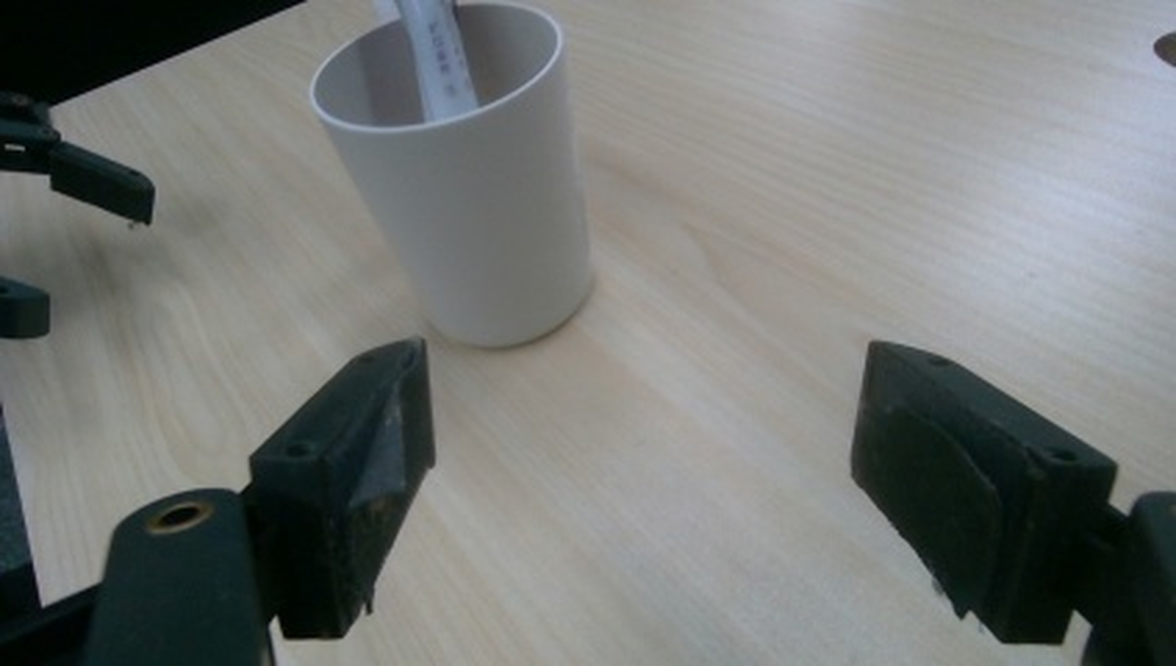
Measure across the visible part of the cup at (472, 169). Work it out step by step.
Actual span ≈ 6.8 cm
Opposite edges: (356, 184), (576, 157)
Apparent span = sqrt((576 - 356)^2 + (184 - 157)^2) = 222 px
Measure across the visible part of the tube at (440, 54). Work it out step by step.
Actual span ≈ 1.5 cm
Opposite edges: (416, 61), (464, 49)
Apparent span = sqrt((464 - 416)^2 + (61 - 49)^2) = 49 px
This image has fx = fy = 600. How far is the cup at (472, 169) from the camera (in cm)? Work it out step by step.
Depth = focal length * actual span / apparent span = 600 * 6.8 / 222 = 18.4 cm
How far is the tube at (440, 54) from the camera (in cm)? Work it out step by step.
Depth = focal length * actual span / apparent span = 600 * 1.5 / 49 = 18.4 cm
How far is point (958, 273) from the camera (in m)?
0.227
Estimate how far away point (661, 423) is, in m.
0.203
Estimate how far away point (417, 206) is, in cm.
17.9
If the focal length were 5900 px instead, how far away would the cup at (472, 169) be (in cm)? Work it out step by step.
Depth = focal length * actual span / apparent span = 5900 * 6.8 / 222 = 180.7 cm
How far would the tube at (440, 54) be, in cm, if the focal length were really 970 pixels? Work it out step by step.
Depth = focal length * actual span / apparent span = 970 * 1.5 / 49 = 29.7 cm
